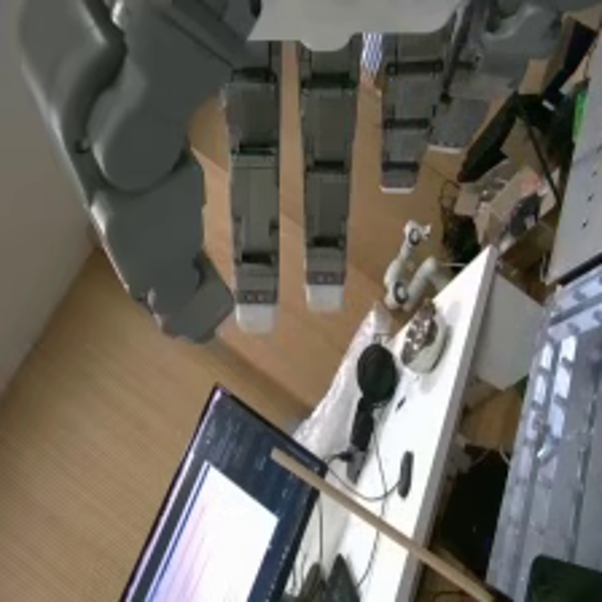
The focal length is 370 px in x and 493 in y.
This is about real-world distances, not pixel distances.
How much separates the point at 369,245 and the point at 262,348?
1.192 meters

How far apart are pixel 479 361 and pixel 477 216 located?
6.743 ft

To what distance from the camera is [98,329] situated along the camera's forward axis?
8.574ft

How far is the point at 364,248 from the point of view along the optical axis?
3.108 m

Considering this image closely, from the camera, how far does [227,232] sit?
2.702 meters

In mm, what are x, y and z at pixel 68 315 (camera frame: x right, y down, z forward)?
(-1684, 86, 2605)

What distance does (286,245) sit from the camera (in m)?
2.729

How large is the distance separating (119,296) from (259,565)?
2.281m

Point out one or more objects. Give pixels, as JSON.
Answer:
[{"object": "chopstick", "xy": [382, 528]}]

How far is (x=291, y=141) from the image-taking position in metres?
3.339

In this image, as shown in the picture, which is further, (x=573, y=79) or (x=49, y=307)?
(x=49, y=307)

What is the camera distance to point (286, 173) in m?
3.250

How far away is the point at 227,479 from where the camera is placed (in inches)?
35.11

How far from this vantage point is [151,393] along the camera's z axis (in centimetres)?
257.1

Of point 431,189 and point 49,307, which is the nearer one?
point 49,307

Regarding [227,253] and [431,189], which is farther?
[431,189]

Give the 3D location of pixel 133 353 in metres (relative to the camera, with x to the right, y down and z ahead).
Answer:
(-1.225, 0.288, 2.614)

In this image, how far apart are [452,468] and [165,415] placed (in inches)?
81.66
